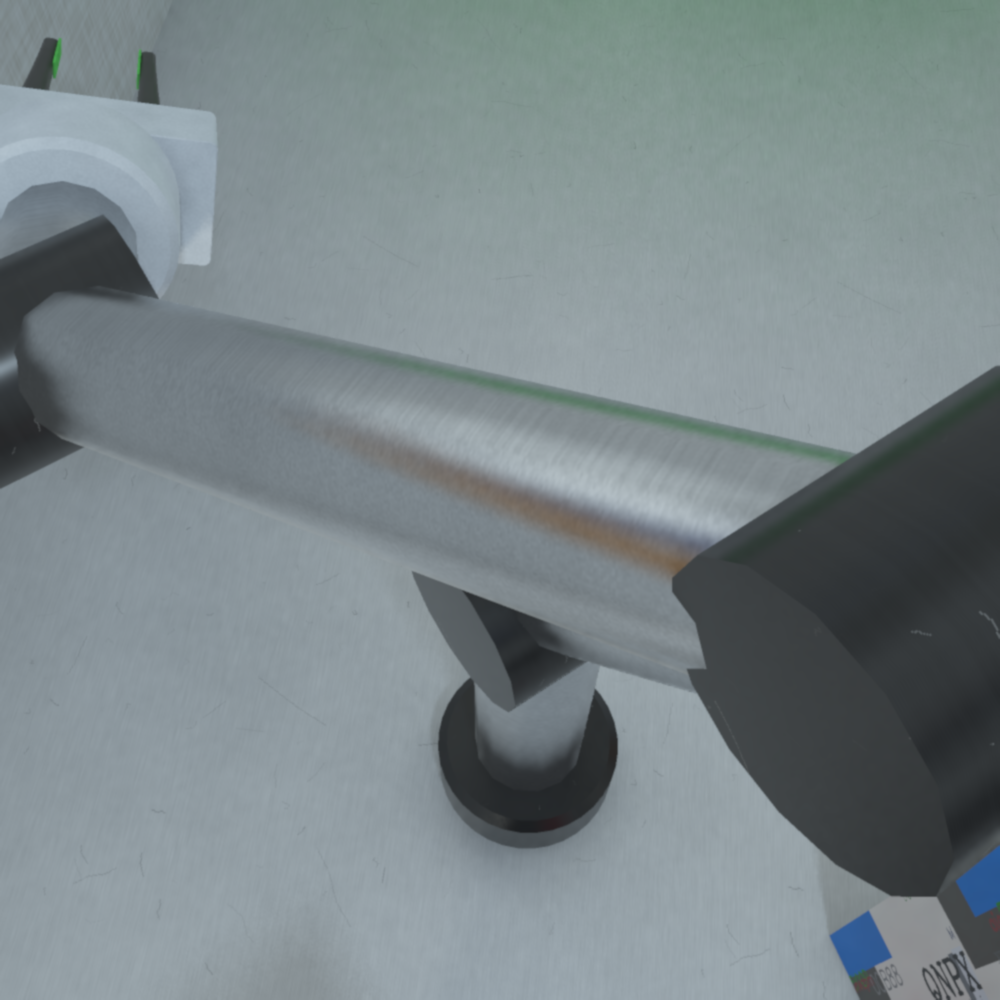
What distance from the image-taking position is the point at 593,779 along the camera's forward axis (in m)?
0.470

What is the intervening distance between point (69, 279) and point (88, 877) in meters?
0.286

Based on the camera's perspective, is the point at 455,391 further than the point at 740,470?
Yes

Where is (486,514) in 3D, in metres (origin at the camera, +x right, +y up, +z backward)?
(-0.002, -0.003, -0.206)

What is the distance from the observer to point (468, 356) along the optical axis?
62.4 cm

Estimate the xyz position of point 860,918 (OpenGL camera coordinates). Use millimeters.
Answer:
(139, -161, -435)

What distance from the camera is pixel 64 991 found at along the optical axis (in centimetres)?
45.9

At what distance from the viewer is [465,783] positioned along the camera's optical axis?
1.538 ft

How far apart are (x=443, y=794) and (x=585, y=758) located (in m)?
0.070

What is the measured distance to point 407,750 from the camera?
511 millimetres

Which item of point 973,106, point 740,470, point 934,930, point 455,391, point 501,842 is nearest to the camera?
point 740,470

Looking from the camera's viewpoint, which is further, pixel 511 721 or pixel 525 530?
pixel 511 721

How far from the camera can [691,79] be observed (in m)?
0.740

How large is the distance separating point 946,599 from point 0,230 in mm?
318

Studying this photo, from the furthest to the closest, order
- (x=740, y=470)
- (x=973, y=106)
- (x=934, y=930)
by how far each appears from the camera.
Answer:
(x=973, y=106) > (x=934, y=930) > (x=740, y=470)

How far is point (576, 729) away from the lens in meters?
0.420

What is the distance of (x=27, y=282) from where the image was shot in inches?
12.19

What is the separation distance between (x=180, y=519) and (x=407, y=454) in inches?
14.97

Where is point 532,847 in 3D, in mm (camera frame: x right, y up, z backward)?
(14, -149, -484)

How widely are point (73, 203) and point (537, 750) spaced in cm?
24.8

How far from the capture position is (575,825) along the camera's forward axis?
474 mm

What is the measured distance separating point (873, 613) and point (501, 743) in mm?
294

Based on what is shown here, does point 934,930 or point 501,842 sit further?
point 501,842
